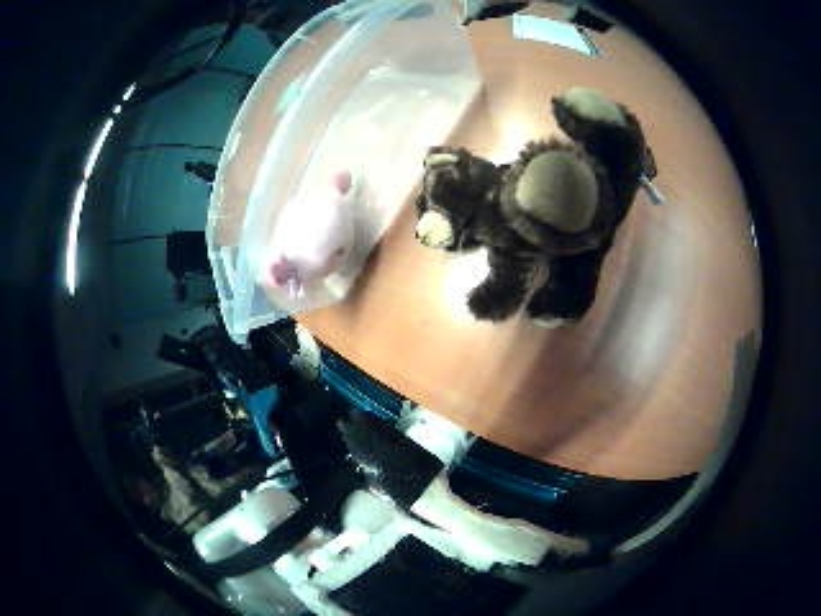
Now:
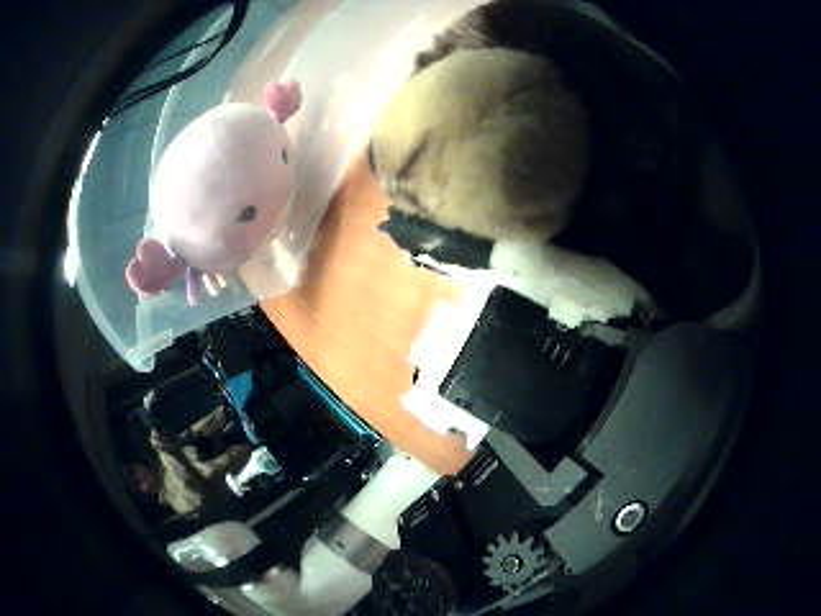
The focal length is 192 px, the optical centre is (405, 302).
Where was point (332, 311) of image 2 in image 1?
[371, 309]
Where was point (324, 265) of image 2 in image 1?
[367, 282]
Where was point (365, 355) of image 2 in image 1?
[394, 332]
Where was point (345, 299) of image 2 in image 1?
[381, 299]
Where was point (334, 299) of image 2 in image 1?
[373, 301]
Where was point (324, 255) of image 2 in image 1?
[366, 280]
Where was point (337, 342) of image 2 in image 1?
[373, 330]
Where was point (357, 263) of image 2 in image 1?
[390, 278]
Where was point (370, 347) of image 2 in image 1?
[397, 326]
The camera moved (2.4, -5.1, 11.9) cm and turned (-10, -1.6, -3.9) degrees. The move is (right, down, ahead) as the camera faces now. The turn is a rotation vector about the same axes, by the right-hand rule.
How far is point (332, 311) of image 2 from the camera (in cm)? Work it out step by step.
In image 1: (371, 309)
Lens distortion: small
Corrected for the turn = (371, 309) rotated by (10, 1.6, 3.9) degrees = (377, 273)
Disparity in x = 377 - 332 = 45 px
Pixels from centre = 377 - 405 = -28 px
Depth = (focal length * move right - pixels from centre * move ahead) / disparity = (192 * 2.4 - (-28) * 11.9) / 45 = (460.8 - (-333.2)) / 45 = 794 / 45 = 17.6 cm
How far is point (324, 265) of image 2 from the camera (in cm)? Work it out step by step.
In image 1: (367, 282)
Lens distortion: small
Corrected for the turn = (367, 282) rotated by (10, 1.6, 3.9) degrees = (374, 245)
Disparity in x = 374 - 324 = 50 px
Pixels from centre = 374 - 405 = -31 px
Depth = (focal length * move right - pixels from centre * move ahead) / disparity = (192 * 2.4 - (-31) * 11.9) / 50 = (460.8 - (-368.9)) / 50 = 829.7 / 50 = 16.6 cm
